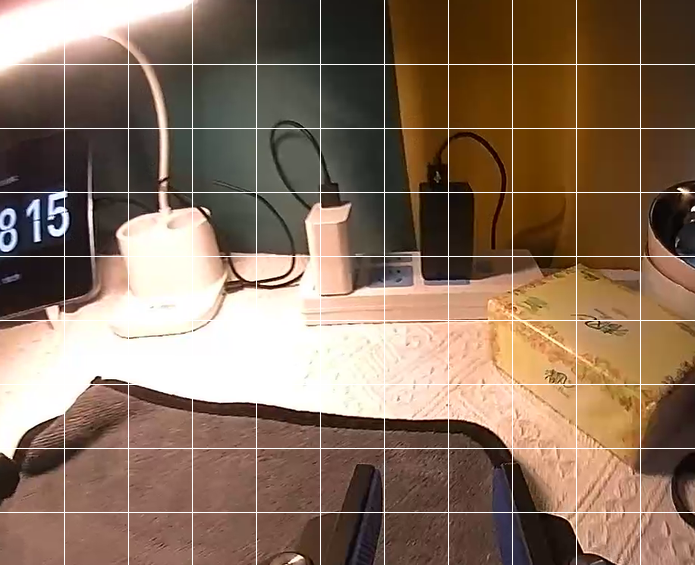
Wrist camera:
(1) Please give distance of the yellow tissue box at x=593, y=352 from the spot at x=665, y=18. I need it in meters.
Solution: 0.253
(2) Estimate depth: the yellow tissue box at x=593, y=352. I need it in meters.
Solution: 0.215
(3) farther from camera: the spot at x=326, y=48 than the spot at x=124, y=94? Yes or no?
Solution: no
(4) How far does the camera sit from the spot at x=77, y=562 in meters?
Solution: 0.174
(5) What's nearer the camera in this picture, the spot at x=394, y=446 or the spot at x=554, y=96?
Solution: spot at x=394, y=446
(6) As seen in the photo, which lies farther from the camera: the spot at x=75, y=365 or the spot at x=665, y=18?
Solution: spot at x=75, y=365
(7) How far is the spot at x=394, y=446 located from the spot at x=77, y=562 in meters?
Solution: 0.182
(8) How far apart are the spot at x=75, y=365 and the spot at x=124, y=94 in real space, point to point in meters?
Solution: 0.255
